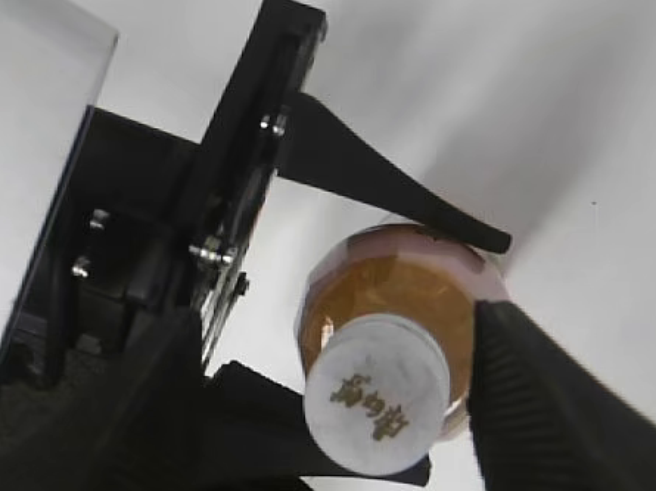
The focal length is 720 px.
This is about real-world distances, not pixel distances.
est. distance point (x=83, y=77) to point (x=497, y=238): 12.5 centimeters
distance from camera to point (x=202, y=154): 19.7 centimeters
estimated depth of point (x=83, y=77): 13.2 centimeters
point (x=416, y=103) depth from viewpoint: 36.7 centimeters
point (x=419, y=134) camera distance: 36.9 centimeters
